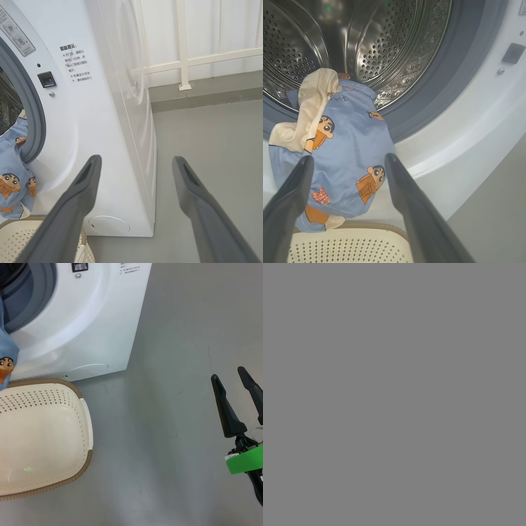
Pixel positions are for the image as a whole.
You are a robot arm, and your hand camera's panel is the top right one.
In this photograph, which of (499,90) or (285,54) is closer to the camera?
(499,90)

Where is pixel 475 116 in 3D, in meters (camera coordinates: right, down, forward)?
(0.117, -0.023, 0.295)

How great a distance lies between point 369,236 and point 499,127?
0.303m

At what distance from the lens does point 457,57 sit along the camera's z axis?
23.9 cm

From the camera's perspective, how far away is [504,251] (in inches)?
22.57

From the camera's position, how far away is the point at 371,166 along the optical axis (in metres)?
0.188

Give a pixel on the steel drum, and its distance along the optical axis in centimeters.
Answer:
(285,44), 42.3 centimeters

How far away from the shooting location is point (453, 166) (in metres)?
0.330

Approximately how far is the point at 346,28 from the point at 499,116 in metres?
0.391

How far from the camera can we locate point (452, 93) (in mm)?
261

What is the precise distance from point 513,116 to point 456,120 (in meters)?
0.079

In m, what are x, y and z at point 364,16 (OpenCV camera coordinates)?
(-0.075, -0.294, 0.437)

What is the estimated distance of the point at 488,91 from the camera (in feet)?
0.908

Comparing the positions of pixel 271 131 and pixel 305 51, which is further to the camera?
pixel 305 51

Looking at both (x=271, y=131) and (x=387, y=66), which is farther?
(x=387, y=66)

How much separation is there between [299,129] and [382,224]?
0.948 feet

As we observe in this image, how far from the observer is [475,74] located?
25.3cm

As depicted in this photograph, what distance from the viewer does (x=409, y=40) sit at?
0.523 m
